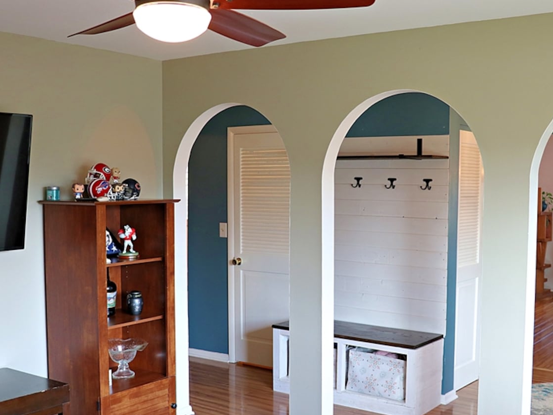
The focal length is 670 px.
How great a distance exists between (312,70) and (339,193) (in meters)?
1.57

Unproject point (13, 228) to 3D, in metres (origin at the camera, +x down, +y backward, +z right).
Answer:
(0.11, -3.70, -1.42)

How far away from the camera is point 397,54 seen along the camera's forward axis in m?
3.55

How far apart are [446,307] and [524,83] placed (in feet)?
6.81

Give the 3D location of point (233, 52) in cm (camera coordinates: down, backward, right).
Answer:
(-96, -418, -26)

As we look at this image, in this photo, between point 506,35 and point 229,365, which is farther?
point 229,365

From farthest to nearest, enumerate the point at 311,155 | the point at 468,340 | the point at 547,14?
the point at 468,340
the point at 311,155
the point at 547,14

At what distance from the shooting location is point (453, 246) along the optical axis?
15.6 ft

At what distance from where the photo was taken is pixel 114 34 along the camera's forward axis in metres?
3.72

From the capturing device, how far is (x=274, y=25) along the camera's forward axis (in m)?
3.43

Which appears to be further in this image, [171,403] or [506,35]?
[171,403]

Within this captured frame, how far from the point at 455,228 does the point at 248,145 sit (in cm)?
195

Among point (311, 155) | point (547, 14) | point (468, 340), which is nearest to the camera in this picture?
point (547, 14)

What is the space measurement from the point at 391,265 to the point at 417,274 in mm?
224

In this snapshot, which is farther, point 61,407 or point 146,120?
point 146,120

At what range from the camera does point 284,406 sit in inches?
190

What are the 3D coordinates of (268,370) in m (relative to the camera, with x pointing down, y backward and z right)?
(1.39, -5.70, -0.07)

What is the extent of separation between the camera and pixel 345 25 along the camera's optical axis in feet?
11.3

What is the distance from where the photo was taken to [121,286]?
426 centimetres

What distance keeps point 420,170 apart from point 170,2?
3.30 metres

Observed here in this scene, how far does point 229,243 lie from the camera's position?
5.90 meters

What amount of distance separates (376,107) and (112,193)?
2172 millimetres

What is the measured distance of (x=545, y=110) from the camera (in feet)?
10.2
